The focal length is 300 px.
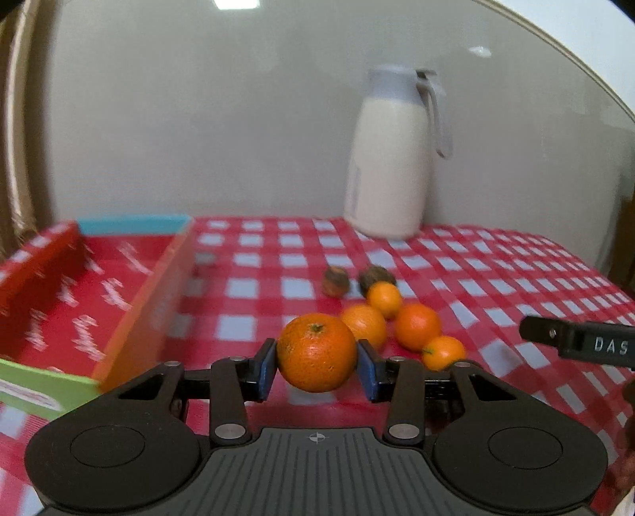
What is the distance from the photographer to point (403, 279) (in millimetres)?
338

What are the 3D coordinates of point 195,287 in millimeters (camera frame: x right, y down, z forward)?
(-124, 14, 286)

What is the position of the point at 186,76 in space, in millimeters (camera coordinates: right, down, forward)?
(-228, -345, 396)

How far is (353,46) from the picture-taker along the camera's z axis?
1.336 feet

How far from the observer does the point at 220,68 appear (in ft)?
1.312

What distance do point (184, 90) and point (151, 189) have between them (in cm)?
19.5

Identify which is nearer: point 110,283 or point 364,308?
point 364,308

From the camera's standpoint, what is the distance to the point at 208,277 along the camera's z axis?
12.09 inches

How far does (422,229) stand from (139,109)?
0.563 metres

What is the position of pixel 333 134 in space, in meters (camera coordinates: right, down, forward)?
(0.029, -0.247, 0.484)

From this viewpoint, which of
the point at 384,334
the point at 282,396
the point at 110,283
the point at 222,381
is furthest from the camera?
the point at 110,283

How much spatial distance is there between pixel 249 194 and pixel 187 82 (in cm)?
24.4

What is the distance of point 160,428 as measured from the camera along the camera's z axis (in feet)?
0.183

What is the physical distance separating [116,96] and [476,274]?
0.676 meters

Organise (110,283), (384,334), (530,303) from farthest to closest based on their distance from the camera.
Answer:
1. (530,303)
2. (110,283)
3. (384,334)

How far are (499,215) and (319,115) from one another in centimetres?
46.8

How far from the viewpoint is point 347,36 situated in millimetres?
397

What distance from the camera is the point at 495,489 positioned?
0.037 metres

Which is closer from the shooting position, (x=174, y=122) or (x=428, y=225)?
(x=174, y=122)

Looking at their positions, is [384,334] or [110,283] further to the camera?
[110,283]

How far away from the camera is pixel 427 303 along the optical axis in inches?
11.64

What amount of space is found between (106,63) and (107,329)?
51.4cm

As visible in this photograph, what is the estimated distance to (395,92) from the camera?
346mm
